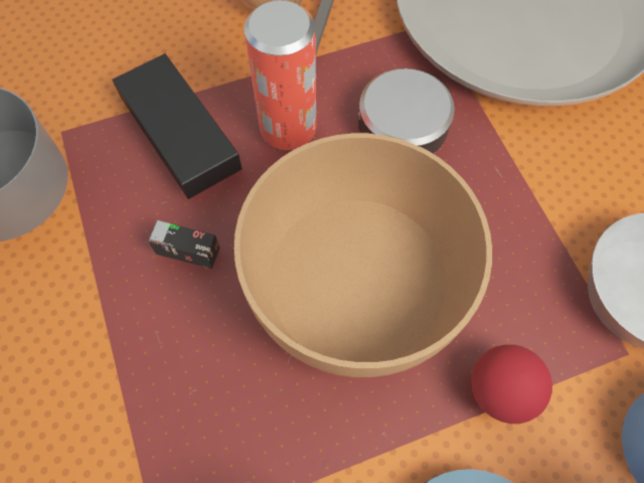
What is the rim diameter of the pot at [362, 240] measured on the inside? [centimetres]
17.5 cm
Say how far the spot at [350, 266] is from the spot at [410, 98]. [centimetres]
16.4 cm
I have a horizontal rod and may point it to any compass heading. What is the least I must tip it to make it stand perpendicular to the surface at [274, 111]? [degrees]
0°
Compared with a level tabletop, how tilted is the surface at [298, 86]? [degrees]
90°
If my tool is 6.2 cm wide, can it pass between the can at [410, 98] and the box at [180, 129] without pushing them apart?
yes
